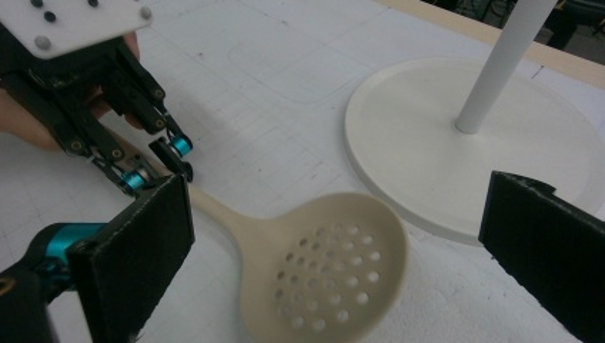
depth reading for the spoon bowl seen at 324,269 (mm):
189
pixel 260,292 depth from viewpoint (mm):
189
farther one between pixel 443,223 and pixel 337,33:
pixel 337,33
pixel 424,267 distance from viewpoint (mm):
201
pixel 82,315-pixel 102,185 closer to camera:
pixel 82,315
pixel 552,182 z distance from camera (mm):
224
